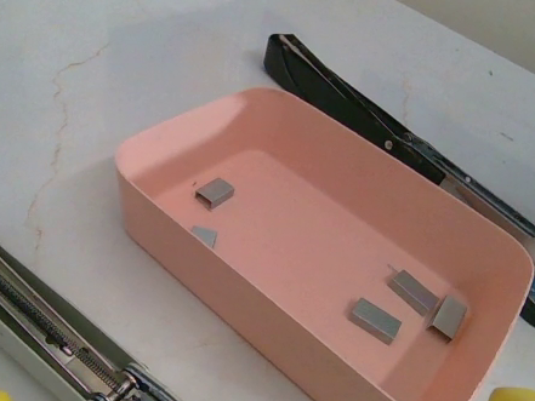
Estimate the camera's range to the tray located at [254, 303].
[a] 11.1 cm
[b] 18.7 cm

b

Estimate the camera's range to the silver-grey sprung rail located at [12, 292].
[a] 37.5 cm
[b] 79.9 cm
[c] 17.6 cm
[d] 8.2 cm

c

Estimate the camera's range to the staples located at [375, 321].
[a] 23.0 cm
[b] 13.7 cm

a

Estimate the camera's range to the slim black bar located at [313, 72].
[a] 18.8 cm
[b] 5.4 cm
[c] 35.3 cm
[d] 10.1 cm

c

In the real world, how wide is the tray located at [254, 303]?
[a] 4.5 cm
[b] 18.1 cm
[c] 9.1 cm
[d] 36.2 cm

b

